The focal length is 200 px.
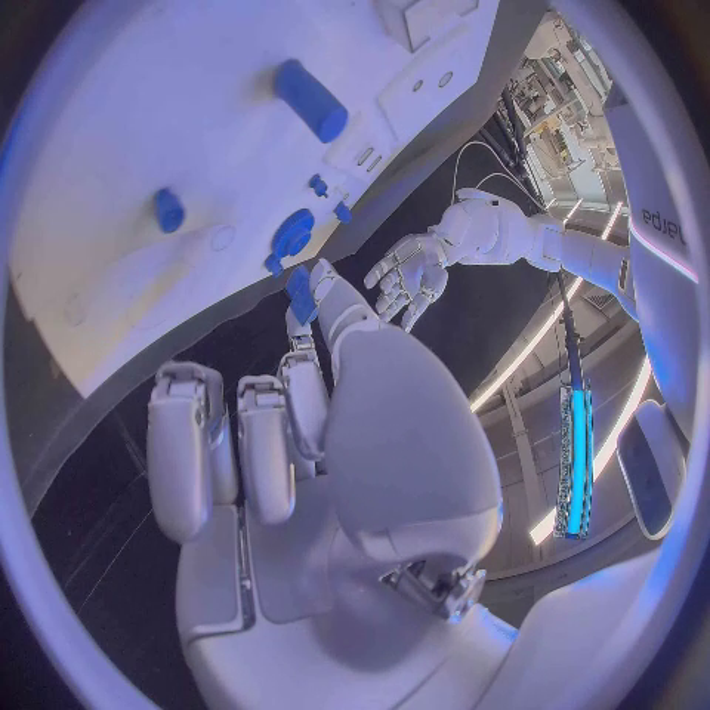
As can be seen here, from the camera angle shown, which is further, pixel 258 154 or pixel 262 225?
pixel 262 225

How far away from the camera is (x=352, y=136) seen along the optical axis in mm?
139

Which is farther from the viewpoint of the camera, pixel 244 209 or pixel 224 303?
pixel 224 303

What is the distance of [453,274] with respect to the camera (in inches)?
40.79

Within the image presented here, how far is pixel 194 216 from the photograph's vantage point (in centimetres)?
9.0

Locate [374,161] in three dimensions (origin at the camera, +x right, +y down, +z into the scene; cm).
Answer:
(3.4, -19.8, 20.9)

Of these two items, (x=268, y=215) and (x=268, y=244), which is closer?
(x=268, y=215)

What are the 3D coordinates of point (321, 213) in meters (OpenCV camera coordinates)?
(-0.037, -0.160, 0.254)

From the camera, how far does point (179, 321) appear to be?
0.160 meters

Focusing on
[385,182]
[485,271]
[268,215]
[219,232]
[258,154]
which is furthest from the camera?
[485,271]

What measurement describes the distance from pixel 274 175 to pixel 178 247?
0.271 ft

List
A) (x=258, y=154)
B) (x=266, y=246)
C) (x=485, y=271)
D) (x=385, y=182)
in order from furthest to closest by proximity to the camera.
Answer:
(x=485, y=271) > (x=385, y=182) > (x=266, y=246) > (x=258, y=154)

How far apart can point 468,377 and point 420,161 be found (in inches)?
47.14

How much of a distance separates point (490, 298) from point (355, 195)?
119.8 cm

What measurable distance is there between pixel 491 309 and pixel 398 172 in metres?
1.139

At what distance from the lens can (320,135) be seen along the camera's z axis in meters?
0.064

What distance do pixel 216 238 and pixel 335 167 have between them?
13.4 centimetres

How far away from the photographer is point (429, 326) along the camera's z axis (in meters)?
1.128

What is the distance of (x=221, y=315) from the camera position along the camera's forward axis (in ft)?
0.815

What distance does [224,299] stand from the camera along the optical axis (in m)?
0.219

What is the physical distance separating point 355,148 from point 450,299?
1.108 metres

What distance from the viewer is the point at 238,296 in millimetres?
251

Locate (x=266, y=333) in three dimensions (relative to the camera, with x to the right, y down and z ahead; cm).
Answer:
(-32.8, -6.8, 76.4)
